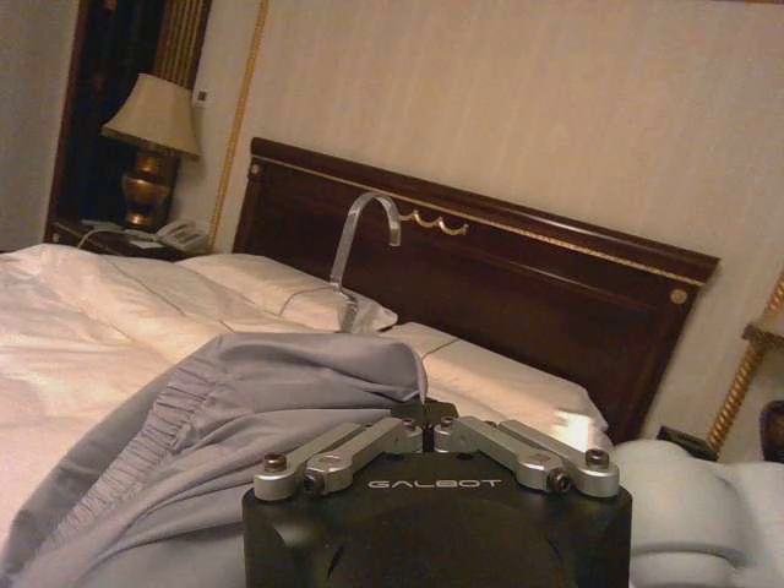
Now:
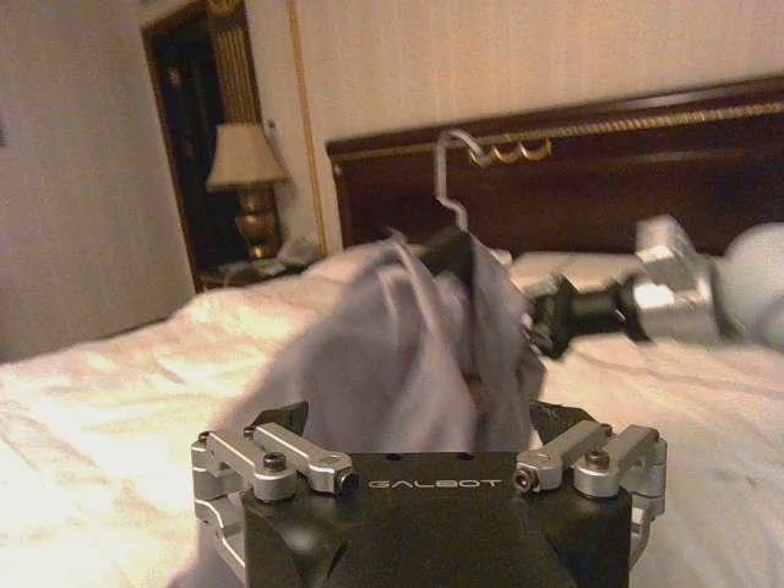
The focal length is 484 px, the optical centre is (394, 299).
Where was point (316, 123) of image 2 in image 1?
[250, 114]
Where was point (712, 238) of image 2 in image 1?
[571, 362]
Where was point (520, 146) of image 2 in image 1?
[439, 219]
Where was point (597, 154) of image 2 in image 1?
[503, 252]
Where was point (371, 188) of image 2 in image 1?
[283, 200]
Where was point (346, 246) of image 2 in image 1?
[236, 249]
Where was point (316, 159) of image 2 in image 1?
[237, 150]
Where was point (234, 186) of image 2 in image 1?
[135, 141]
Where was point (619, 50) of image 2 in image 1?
[549, 169]
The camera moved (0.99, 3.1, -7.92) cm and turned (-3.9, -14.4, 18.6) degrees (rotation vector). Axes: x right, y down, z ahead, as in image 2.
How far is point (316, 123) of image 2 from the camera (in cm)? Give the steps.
Same point in image 1: (250, 114)
Lens distortion: small
Corrected for the turn = (250, 114) rotated by (3.9, 14.4, -18.6) degrees = (317, 123)
Parallax in x = 317 - 316 = 1 px, too small to triangulate
Depth by eye: about 256.1 cm
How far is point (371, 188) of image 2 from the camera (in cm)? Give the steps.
Same point in image 1: (283, 200)
Lens distortion: small
Corrected for the turn = (283, 200) rotated by (3.9, 14.4, -18.6) degrees = (373, 190)
Parallax in x = 373 - 371 = 2 px, too small to triangulate
Depth by eye: about 237.5 cm
